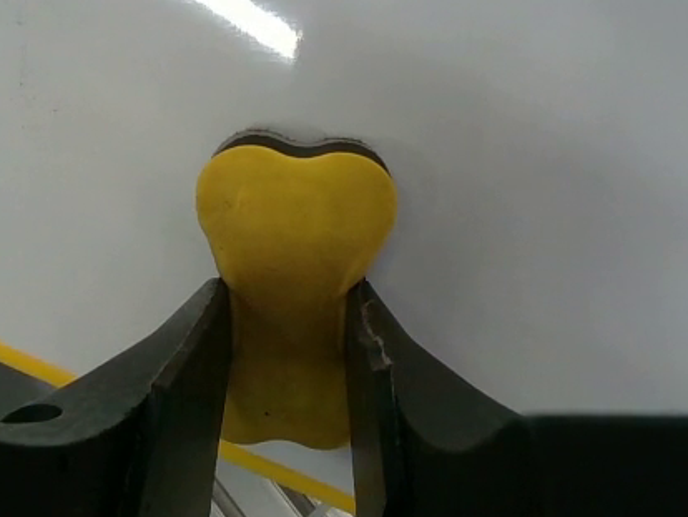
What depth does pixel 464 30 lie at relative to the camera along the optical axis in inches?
5.44

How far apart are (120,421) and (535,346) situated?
0.129m

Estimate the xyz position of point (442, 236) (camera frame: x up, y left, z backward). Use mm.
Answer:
(5, -24, -163)

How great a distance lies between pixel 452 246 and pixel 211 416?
8.0 centimetres

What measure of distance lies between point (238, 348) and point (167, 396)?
0.199ft

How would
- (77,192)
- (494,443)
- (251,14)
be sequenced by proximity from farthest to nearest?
(77,192) → (251,14) → (494,443)

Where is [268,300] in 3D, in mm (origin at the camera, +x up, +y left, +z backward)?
(-9, 16, -136)

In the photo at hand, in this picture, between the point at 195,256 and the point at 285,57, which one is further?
the point at 195,256

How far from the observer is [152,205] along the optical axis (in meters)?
0.158

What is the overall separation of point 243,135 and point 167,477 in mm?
75

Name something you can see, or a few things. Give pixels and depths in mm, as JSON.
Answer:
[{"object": "board", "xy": [534, 67], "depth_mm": 143}]

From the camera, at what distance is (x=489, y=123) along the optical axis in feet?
0.487

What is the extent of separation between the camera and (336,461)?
0.180m

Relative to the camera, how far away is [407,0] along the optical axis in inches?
5.30

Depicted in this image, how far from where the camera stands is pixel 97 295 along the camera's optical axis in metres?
0.169

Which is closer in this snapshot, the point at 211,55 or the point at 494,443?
the point at 494,443

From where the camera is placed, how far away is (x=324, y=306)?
0.138m

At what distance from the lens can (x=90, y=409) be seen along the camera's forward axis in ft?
0.254
